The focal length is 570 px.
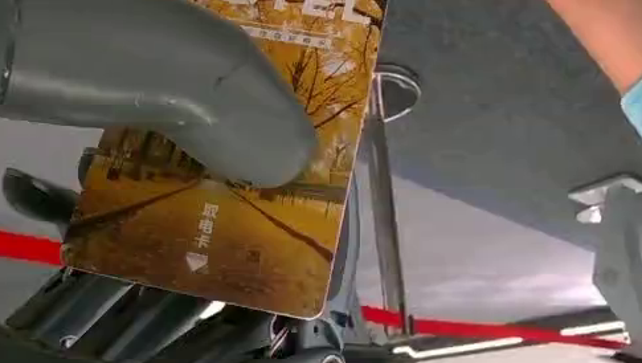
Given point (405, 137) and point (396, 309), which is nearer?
point (396, 309)

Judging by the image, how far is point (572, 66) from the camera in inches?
82.73

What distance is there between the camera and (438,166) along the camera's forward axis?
2.80 metres

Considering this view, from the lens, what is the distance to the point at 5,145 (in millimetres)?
2272

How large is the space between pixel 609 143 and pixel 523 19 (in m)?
1.14

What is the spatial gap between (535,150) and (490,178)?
32.4cm

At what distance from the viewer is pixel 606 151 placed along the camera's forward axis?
9.072 feet

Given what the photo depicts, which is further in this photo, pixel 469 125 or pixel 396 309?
pixel 469 125

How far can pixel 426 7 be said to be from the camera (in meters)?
1.76

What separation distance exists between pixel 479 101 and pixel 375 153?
0.54 meters

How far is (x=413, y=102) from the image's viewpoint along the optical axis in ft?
7.20

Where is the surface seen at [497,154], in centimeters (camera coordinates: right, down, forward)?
(81.2, -12.0, 272.0)

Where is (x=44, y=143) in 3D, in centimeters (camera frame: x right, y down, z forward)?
(-112.0, -15.2, 228.2)

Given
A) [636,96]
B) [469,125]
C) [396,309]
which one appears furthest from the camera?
[469,125]

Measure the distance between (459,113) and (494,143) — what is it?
1.199 ft

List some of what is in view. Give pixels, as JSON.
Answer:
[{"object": "yellow hotel card", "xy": [248, 236]}]

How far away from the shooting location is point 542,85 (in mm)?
2193

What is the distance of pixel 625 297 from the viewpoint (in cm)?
291.1
